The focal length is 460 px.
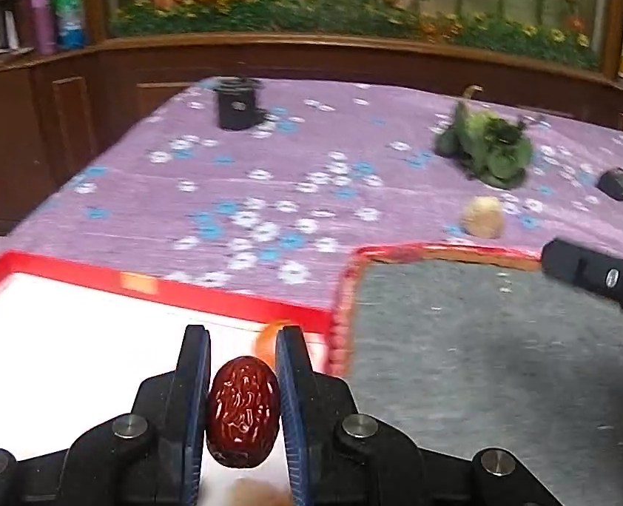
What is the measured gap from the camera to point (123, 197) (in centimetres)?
43.3

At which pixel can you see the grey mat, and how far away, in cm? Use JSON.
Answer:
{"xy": [505, 379], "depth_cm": 26.9}

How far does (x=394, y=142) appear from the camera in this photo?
1.918ft

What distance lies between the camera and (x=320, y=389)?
9.3 centimetres

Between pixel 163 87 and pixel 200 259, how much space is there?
4.058 feet

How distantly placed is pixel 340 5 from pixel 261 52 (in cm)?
30.6

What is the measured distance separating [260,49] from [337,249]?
3.707 feet

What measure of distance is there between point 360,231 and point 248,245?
100mm

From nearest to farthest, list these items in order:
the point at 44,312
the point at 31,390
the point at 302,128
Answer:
the point at 31,390, the point at 44,312, the point at 302,128

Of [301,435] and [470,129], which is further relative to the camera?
[470,129]

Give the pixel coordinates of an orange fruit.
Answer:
[268, 331]

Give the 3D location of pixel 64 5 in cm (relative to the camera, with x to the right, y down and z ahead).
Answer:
(-79.2, -82.6, 118.3)

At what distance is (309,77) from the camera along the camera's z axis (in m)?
1.355

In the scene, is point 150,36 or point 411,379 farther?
point 150,36

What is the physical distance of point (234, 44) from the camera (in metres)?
1.297

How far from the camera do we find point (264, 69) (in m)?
1.346

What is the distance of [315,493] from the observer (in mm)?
68

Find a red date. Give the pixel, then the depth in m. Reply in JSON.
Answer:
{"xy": [244, 410], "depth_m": 0.098}

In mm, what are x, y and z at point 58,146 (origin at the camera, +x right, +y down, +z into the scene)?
(-886, -378, 1400)

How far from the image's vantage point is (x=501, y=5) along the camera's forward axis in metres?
1.283
